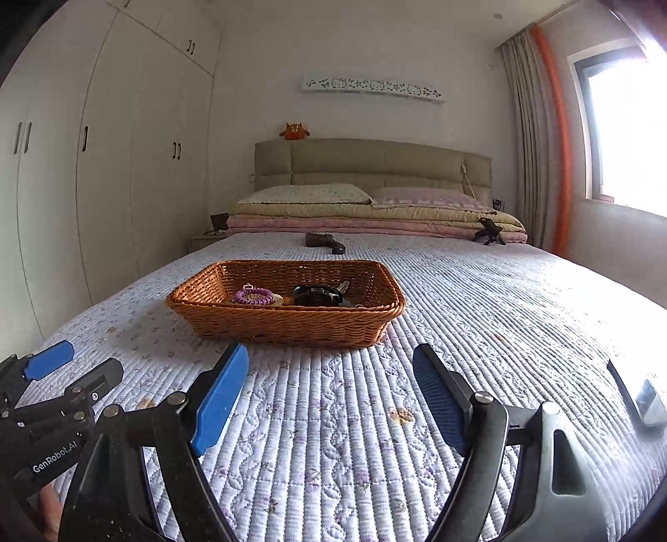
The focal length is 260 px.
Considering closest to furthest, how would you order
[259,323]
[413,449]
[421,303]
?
[413,449] < [259,323] < [421,303]

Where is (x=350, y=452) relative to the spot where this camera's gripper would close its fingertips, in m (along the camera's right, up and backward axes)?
(0.012, -0.093, -0.028)

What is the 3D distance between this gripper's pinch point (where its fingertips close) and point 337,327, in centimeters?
14.0

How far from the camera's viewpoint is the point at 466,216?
1.244 m

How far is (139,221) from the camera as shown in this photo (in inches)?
46.11

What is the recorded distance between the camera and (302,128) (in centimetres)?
175.5

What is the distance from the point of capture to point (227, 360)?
94 millimetres

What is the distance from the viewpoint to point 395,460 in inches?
5.74

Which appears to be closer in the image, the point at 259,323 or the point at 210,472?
the point at 210,472

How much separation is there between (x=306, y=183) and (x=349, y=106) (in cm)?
75.5

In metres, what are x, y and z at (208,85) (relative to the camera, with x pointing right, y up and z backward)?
(-1.090, 1.686, -1.577)

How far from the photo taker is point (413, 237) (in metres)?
1.199

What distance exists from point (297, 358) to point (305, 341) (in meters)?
0.026

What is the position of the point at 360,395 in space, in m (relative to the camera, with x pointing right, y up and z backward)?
(0.026, -0.109, -0.217)

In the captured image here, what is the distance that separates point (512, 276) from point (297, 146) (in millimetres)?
1656

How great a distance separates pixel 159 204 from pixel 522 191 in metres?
2.874

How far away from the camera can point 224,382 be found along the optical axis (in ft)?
0.279

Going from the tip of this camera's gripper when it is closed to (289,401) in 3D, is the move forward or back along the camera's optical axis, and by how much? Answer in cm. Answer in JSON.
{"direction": "forward", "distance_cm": 8.0}

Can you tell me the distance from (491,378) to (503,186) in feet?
7.569

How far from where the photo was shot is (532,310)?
372 mm

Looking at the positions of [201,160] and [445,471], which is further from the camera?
[201,160]

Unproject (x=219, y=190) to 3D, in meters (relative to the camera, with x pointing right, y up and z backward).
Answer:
(-0.965, 0.740, -1.945)

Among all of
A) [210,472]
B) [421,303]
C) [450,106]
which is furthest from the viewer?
[450,106]

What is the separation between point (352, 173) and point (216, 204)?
117.8 centimetres

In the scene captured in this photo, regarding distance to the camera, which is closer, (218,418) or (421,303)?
(218,418)

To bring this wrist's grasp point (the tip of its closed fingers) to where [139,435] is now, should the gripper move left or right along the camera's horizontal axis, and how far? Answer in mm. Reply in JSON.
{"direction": "left", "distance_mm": 64}

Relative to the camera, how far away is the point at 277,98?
1696 mm
